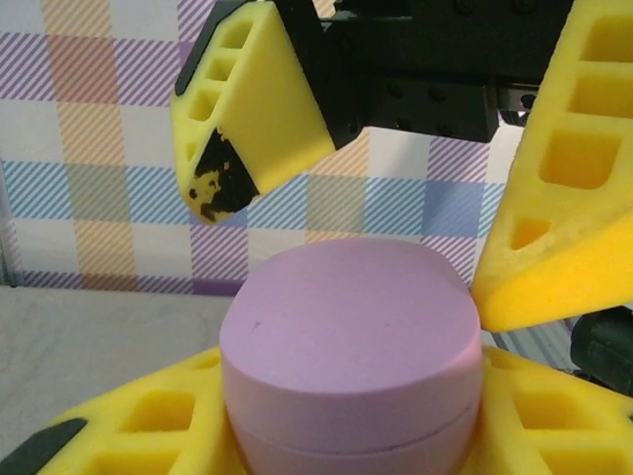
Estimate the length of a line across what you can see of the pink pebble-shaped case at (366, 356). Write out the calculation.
Real span ≈ 3.6 cm
Edges: (222, 356), (481, 356)
Span in the image = 481 − 222 = 259 px
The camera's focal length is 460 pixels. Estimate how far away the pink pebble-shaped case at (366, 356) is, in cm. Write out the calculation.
Distance from the camera = focal length × real span / span in the image = 460 × 3.6 / 259 = 6.4 cm
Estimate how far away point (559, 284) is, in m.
0.073
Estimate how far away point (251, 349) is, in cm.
6.1
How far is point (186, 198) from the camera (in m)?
0.117
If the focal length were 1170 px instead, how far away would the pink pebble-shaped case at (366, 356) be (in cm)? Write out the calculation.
Distance from the camera = focal length × real span / span in the image = 1170 × 3.6 / 259 = 16.3 cm
